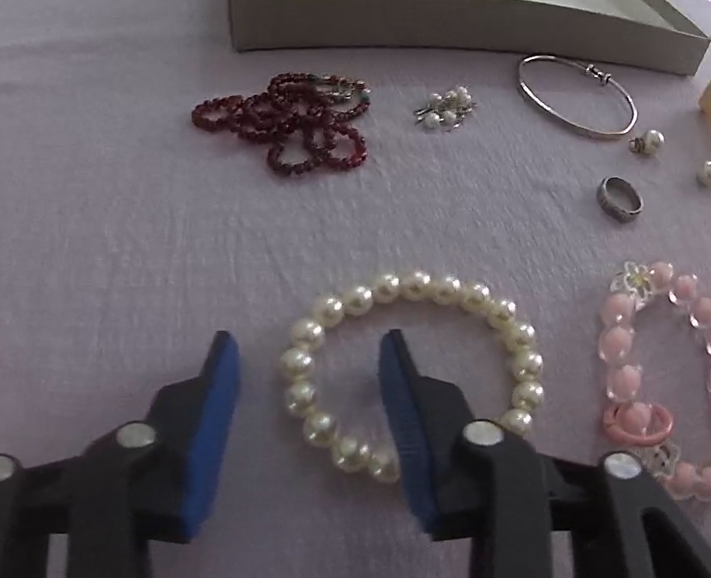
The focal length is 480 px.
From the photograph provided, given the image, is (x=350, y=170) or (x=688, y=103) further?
(x=688, y=103)

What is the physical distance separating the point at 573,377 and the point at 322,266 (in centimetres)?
8.7

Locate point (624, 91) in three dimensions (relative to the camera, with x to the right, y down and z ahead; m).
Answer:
(0.157, -0.106, 0.223)

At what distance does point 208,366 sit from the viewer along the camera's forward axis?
0.101 metres

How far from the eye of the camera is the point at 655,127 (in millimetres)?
218

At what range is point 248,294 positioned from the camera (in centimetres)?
14.0

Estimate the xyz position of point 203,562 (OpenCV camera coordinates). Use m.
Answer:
(-0.035, 0.069, 0.100)

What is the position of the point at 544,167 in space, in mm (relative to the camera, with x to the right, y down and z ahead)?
(80, -49, 185)

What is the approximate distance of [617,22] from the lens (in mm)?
217

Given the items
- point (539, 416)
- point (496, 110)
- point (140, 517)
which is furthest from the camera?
point (496, 110)

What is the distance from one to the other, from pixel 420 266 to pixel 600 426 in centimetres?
7.8

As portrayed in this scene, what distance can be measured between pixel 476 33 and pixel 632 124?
96 millimetres

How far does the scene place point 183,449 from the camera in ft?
0.247

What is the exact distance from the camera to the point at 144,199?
6.03 inches

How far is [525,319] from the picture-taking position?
14.6cm

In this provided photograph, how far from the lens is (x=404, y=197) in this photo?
16.6 centimetres

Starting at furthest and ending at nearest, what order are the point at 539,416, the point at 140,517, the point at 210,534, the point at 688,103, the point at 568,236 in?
the point at 688,103 > the point at 568,236 > the point at 539,416 > the point at 210,534 > the point at 140,517

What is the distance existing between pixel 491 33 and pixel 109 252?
0.691ft

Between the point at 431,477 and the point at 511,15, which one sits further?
the point at 511,15

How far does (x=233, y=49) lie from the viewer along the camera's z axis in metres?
0.205

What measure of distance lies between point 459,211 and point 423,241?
0.020 metres

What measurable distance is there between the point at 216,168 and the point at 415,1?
12.6 centimetres

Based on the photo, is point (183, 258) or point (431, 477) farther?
point (183, 258)
